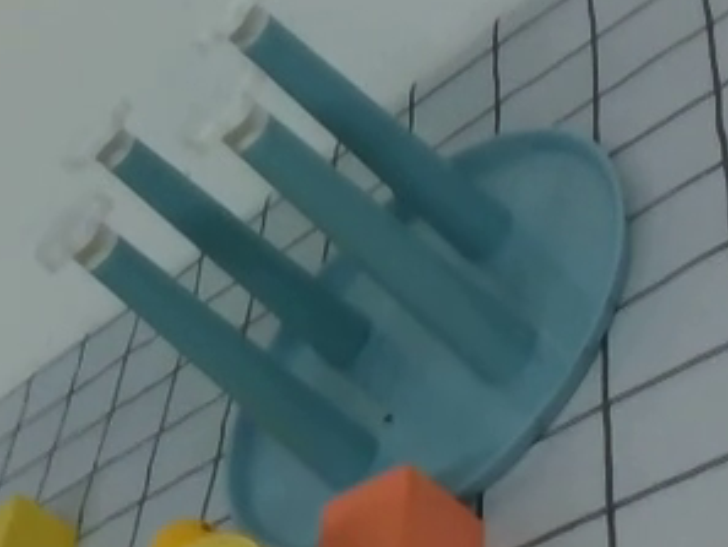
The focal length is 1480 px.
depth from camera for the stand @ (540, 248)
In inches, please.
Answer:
18.3 inches.
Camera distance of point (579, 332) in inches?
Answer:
16.8 inches.
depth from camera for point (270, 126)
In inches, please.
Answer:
15.7 inches.
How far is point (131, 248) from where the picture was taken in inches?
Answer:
16.7 inches.
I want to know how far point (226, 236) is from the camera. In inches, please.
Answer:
19.0 inches.
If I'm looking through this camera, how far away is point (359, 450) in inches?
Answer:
18.1 inches.
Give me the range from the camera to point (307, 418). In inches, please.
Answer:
17.8 inches.
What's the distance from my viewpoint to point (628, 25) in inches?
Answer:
20.3 inches.
